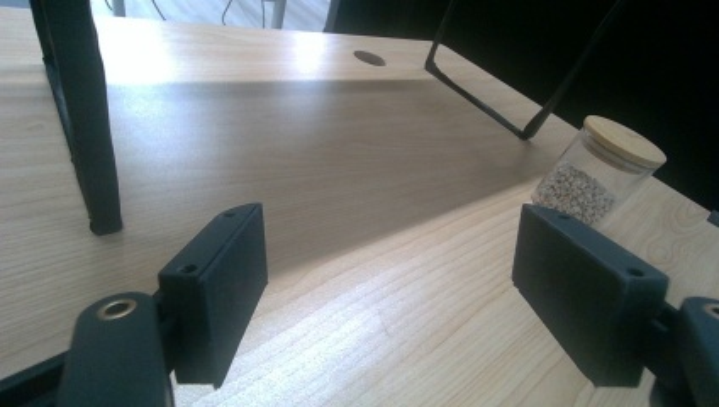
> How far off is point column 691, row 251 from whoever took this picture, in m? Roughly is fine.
Approximately 0.36m
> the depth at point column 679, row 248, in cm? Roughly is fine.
Approximately 36cm
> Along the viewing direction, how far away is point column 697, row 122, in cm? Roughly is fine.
Approximately 59cm
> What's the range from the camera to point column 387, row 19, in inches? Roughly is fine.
Approximately 65in
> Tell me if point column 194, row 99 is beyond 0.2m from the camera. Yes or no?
Yes
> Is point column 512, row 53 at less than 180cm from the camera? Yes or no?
Yes
